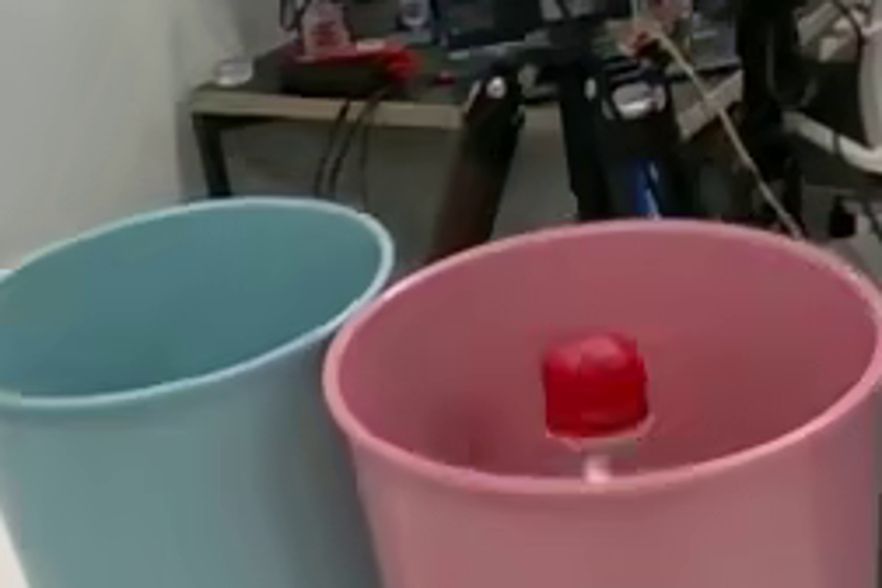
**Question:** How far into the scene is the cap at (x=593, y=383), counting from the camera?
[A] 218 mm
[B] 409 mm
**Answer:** [B]

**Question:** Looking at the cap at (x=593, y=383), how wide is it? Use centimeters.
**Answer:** 3.0 cm.

